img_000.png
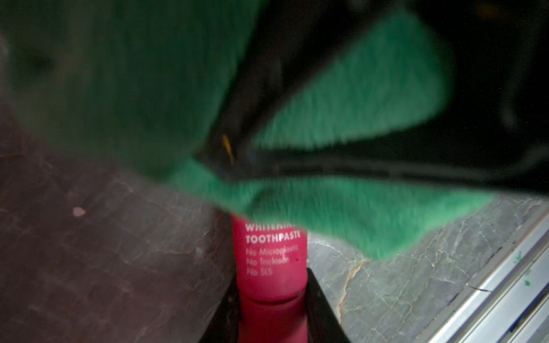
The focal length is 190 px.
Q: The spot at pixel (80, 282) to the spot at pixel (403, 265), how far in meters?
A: 0.167m
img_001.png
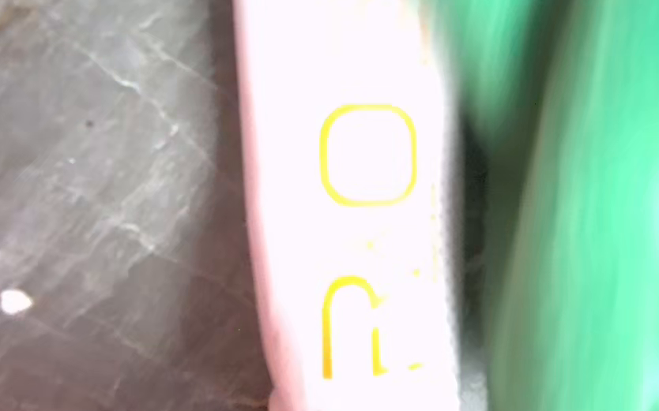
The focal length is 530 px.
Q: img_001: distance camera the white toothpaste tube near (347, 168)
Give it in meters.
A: 0.078m
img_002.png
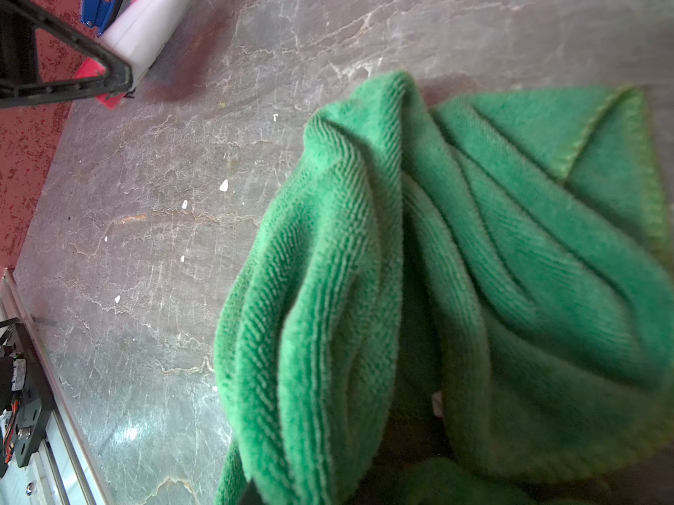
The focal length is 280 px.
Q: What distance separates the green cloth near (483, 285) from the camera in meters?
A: 0.096m
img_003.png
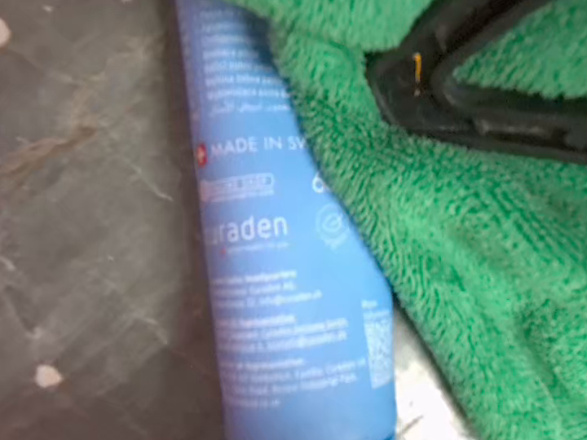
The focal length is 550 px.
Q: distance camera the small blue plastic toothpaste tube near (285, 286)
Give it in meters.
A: 0.085m
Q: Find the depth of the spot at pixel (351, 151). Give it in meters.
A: 0.088m
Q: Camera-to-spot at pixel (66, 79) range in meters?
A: 0.109m
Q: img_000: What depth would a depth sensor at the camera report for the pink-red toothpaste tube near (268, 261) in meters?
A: 0.069m
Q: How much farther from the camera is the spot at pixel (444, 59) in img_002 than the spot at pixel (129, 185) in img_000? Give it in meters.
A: 0.050m
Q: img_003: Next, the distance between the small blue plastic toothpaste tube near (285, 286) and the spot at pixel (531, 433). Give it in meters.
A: 0.062m
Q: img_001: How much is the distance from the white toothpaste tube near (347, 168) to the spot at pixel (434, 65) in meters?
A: 0.019m
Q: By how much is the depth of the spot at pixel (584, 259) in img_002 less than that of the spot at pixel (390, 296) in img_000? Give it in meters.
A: 0.029m
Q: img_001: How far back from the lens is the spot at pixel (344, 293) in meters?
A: 0.080m
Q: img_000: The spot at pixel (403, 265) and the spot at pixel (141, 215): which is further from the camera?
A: the spot at pixel (403, 265)
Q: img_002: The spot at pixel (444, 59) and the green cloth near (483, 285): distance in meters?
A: 0.104m
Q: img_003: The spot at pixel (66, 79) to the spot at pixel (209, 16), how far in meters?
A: 0.038m
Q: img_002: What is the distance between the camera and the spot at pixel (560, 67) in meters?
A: 0.114m
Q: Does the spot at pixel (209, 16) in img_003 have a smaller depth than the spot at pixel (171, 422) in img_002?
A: yes
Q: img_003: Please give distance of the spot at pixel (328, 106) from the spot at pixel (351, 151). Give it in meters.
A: 0.008m
